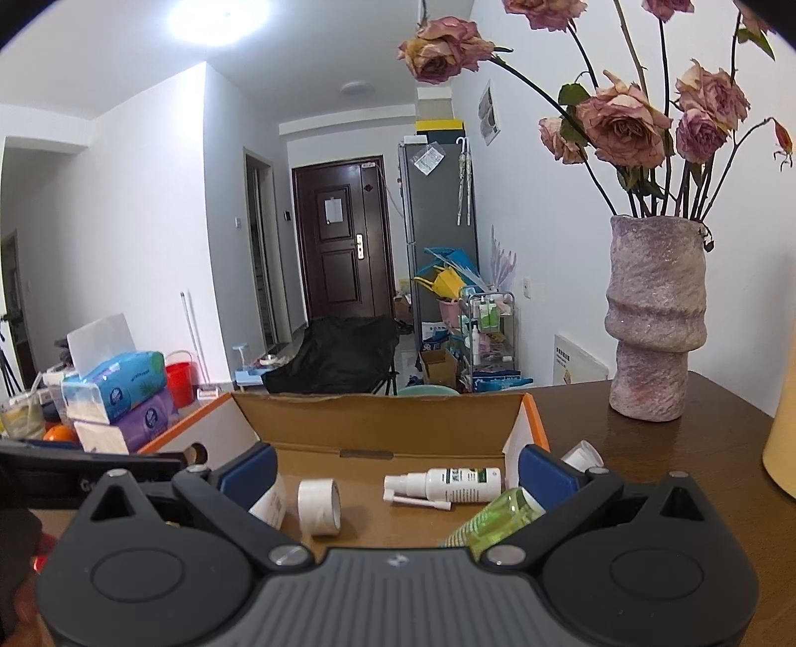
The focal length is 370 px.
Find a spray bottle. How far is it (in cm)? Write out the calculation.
Position in the image: (458, 484)
Opposite edges: (443, 468), (443, 503)
Size in the image = 503 - 468 = 35 px
Real size ~ 2.9 cm
Distance from the camera = focal length * real size / size in the image = 370 * 2.9 / 35 = 30.7 cm
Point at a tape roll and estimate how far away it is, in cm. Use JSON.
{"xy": [320, 505], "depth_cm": 25.0}
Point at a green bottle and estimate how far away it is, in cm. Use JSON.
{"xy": [493, 520], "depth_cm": 18.5}
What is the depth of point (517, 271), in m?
1.833
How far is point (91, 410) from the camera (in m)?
0.333
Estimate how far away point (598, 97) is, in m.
0.194
